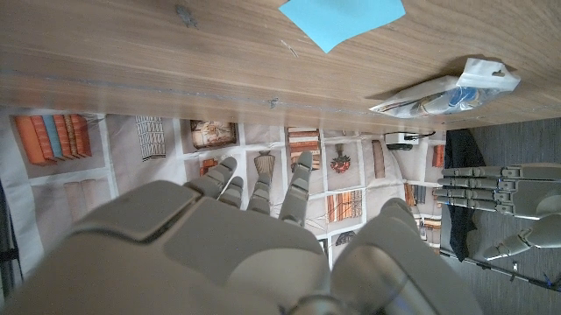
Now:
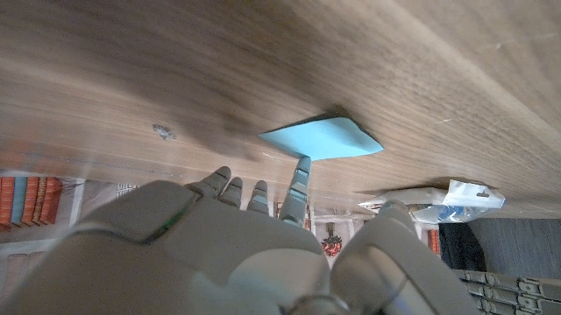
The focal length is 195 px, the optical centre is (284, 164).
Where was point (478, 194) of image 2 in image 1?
[493, 73]
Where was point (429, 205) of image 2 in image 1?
[442, 93]
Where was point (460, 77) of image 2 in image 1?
out of view
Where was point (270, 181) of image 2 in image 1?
[283, 90]
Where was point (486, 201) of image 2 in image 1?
[501, 81]
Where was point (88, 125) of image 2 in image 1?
[110, 17]
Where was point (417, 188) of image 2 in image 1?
[431, 80]
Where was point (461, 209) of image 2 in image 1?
[473, 91]
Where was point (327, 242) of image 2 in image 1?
[336, 161]
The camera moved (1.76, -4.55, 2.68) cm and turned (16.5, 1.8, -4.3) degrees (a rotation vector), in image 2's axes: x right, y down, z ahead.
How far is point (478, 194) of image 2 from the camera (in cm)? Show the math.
Same point in image 1: (493, 73)
Lens distortion: small, but non-square pixels can throw off triangulation
Depth ≈ 24.0 cm
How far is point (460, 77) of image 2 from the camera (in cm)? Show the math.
Same point in image 1: out of view, so can't triangulate
Depth ≈ 8.3 cm
